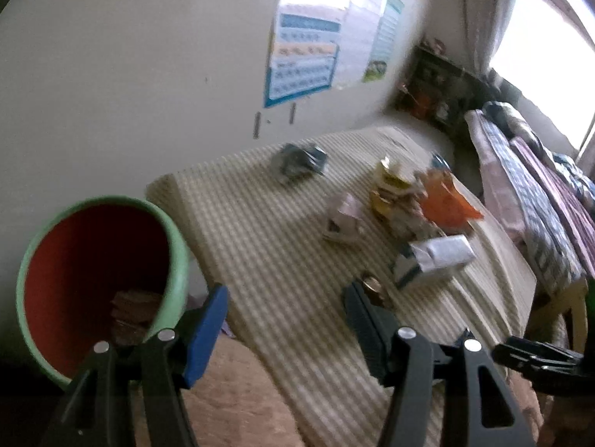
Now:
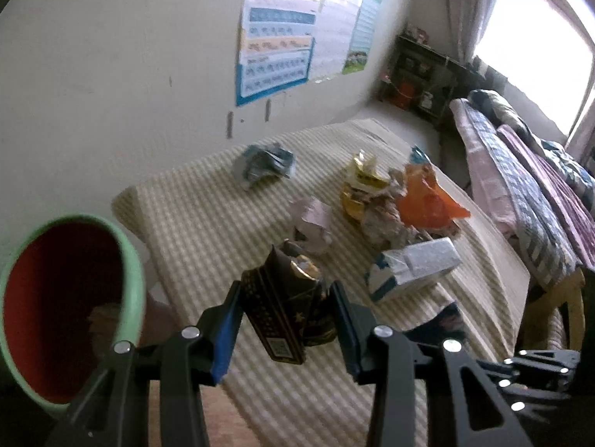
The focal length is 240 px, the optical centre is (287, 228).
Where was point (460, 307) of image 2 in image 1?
[473, 302]
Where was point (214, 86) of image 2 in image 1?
[246, 87]
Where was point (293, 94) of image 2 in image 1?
[317, 100]
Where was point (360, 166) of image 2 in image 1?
[387, 169]
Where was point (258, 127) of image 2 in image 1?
[283, 129]
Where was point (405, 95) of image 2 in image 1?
[421, 105]
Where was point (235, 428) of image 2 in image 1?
[275, 402]
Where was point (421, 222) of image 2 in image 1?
[440, 220]
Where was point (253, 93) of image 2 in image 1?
[280, 95]
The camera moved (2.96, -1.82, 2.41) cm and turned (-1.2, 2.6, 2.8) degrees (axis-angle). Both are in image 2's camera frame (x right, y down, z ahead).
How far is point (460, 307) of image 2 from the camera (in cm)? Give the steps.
In image 1: (473, 302)
Lens distortion: too large to triangulate
Depth ≈ 24.2 cm
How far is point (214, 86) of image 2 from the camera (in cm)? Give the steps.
In image 1: (246, 87)
Lens distortion: too large to triangulate
Depth ≈ 47.6 cm
